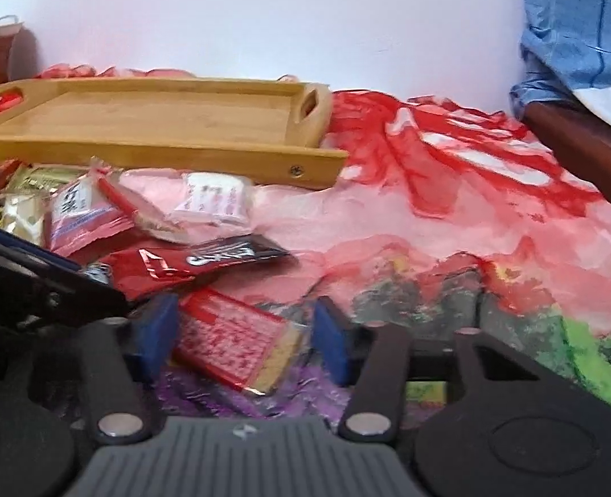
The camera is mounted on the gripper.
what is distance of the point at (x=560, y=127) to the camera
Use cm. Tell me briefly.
The depth of the point at (x=560, y=127) is 50.8 centimeters.

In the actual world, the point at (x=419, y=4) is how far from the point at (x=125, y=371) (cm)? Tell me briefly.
The real-world distance between the point at (x=419, y=4) and the point at (x=125, y=371) is approximately 73.8 centimeters.

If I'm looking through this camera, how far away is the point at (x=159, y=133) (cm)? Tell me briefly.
The point at (x=159, y=133) lies at roughly 33.3 centimeters from the camera.

